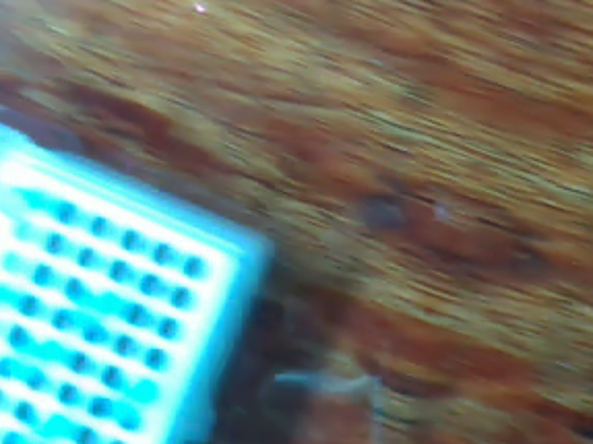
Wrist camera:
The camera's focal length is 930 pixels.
The distance from the camera to the spot at (143,91) is 362 millimeters.
Measured from the camera, the spot at (184,354) is 305 millimeters away.
Seen from the camera, the spot at (426,100) lies at a depth of 350 millimeters.
